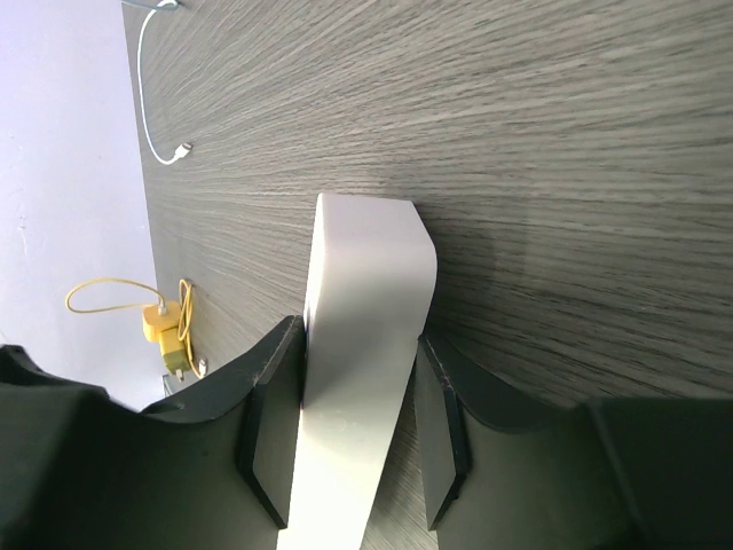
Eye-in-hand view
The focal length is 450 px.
At what distance from the camera does the spot at (354, 364) appear?
about 12.7 centimeters
For this image, determine the depth of the spot at (573, 313).
about 10.9 centimeters
Find the depth of the spot at (480, 162).
about 12.7 centimeters
From this vantage point, how far off is the spot at (395, 521)?
about 19.4 centimeters
